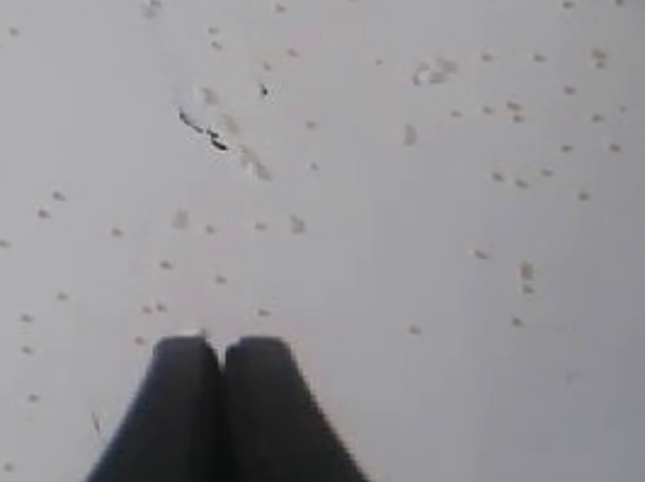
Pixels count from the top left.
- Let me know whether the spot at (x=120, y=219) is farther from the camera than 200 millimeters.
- Yes
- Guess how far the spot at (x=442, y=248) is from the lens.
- It's roughly 27.3 centimeters from the lens.
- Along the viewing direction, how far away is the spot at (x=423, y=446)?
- Its depth is about 27.1 centimeters.
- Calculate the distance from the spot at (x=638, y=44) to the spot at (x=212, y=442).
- 20.7 centimeters
